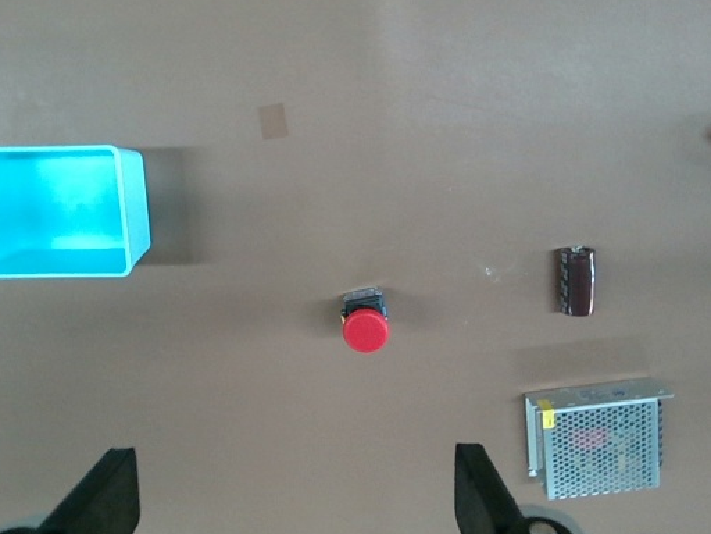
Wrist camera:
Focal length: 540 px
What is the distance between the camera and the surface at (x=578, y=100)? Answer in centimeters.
48.6

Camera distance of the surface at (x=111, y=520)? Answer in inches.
5.2

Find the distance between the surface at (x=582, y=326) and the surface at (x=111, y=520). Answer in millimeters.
498

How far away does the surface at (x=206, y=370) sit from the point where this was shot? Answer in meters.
0.543

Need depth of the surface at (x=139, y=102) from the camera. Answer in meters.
0.476

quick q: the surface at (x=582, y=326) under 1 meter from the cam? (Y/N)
Y

